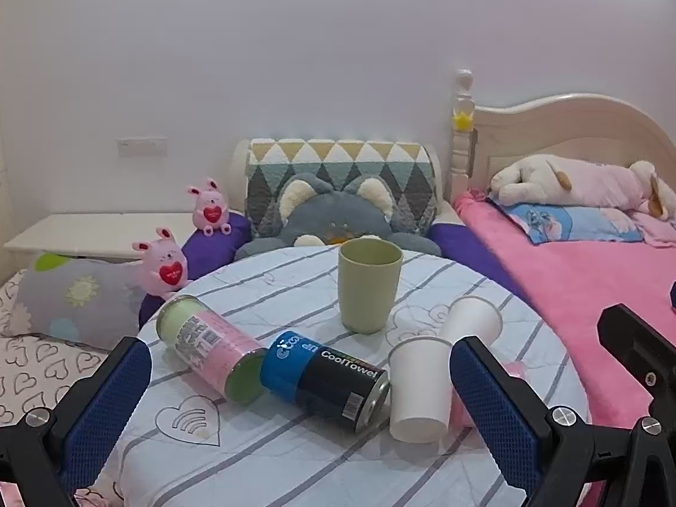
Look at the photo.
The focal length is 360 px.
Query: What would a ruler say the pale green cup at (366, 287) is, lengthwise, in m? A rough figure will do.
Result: 0.12
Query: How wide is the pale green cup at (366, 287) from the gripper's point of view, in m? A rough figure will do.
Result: 0.07
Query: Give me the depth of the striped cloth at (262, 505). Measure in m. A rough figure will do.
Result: 0.23
